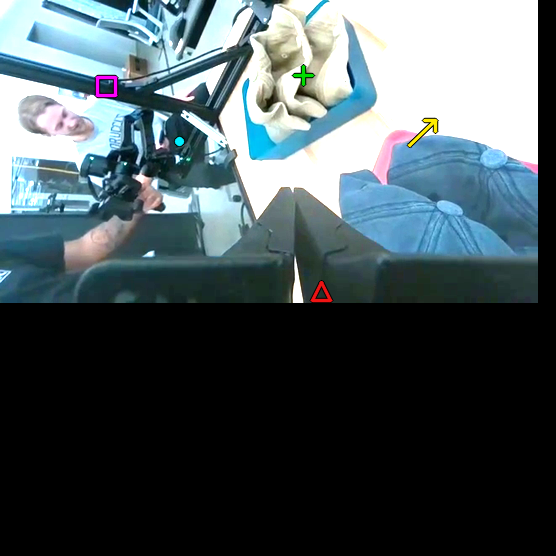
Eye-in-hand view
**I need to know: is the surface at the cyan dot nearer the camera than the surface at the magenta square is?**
no

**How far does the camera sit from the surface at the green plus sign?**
14.1 inches, roughly.

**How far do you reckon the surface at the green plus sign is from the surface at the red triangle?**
I'd say 12.7 inches.

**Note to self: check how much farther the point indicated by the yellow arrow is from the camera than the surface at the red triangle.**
Roughly 10.6 inches.

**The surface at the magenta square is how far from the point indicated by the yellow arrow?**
Best guess: 26.5 inches.

